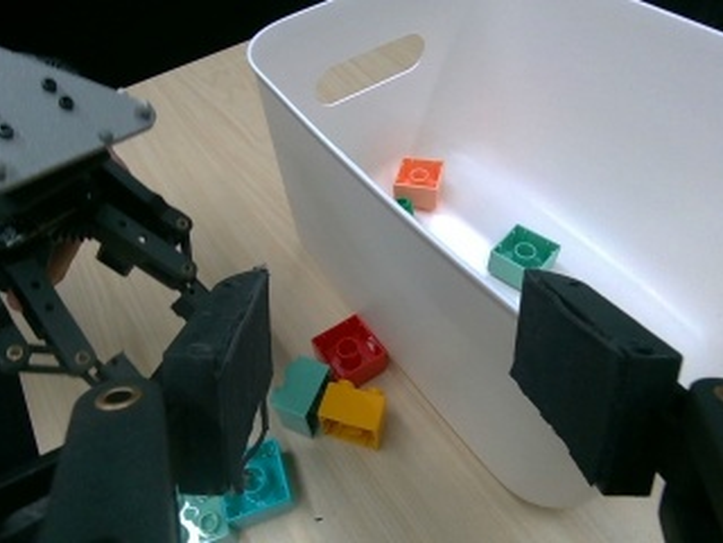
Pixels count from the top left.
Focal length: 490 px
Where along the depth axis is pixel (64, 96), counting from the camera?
0.153 meters

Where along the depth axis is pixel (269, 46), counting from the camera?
0.255 meters

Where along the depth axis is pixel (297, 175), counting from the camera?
0.255 meters

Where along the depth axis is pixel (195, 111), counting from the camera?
0.466 meters

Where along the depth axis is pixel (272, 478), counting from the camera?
0.244 meters

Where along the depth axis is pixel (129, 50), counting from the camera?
0.732 meters

